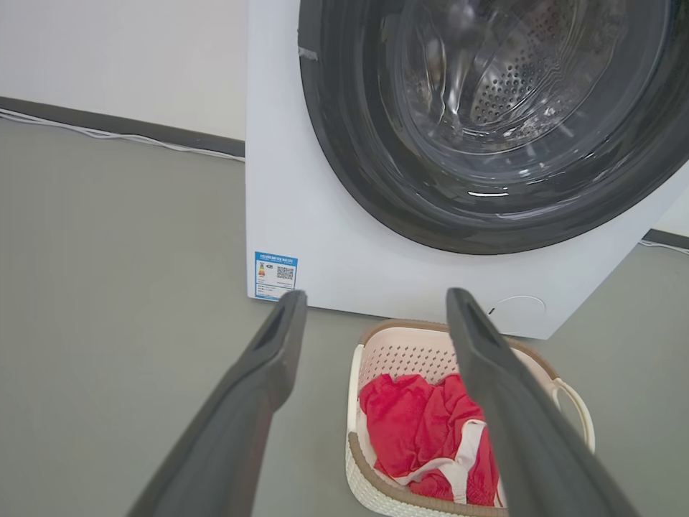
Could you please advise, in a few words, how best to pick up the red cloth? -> Pinch a fold and lift gently.
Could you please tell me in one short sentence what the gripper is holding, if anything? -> The gripper isn't holding anything.
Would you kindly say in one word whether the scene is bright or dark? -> Bright
The spot at x=97, y=408 to the spot at x=389, y=334, how far in centimeters? -> roughly 42.9 cm
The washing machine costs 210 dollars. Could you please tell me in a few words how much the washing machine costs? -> 210 dollars
